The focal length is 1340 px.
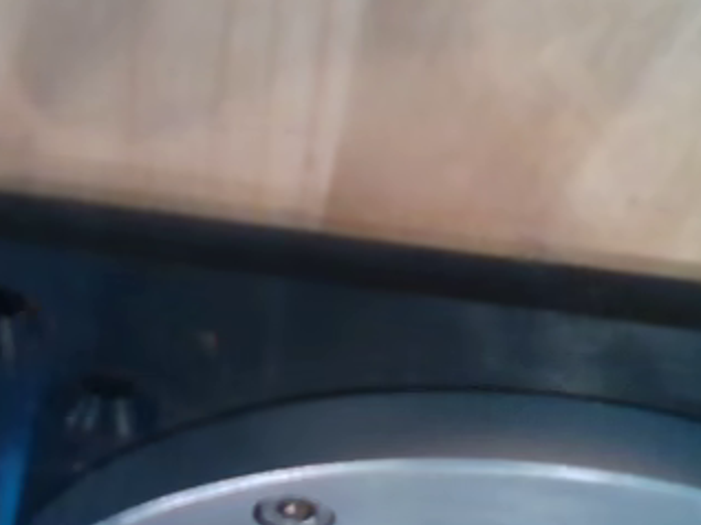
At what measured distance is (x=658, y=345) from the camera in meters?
0.129

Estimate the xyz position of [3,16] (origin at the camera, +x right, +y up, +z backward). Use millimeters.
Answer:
(-29, 20, -110)

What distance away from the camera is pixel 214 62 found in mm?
113

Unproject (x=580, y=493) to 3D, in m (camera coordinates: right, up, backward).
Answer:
(0.023, -0.023, -0.137)

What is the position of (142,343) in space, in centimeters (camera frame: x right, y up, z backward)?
(-2.0, -0.8, -13.1)

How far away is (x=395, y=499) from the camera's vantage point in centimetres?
13.9

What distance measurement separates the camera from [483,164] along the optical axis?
120mm

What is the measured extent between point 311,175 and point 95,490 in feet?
0.149

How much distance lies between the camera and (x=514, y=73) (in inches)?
4.43

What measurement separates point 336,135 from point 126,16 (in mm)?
21

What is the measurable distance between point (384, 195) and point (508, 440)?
0.028 metres

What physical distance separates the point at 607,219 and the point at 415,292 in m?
0.018

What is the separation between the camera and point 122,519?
0.142 m

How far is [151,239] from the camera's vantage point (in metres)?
0.124

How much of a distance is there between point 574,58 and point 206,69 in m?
0.030

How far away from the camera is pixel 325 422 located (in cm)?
13.4

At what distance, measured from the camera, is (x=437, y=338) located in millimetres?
129

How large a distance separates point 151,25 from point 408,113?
2.3cm
